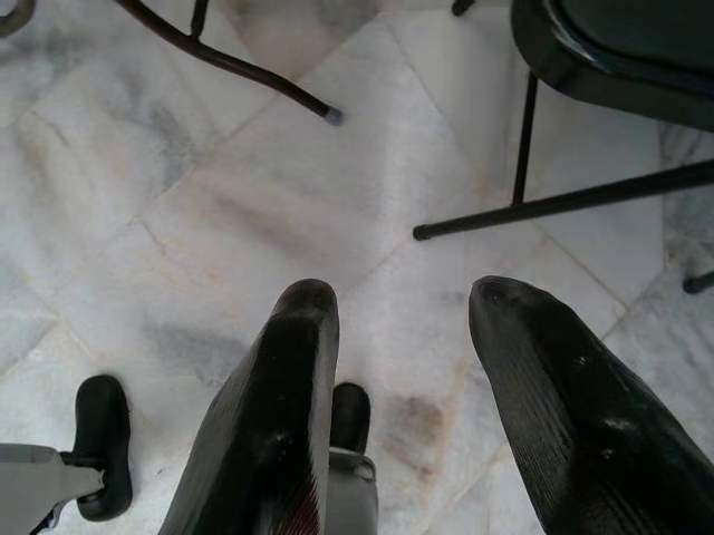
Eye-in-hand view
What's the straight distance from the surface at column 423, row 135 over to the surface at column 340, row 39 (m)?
0.224 meters

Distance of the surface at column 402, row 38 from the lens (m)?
0.770 meters

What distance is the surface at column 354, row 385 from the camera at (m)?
0.659 meters

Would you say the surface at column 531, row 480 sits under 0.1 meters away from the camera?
Yes

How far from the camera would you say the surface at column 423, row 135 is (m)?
0.734 meters

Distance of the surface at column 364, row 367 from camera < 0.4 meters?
No

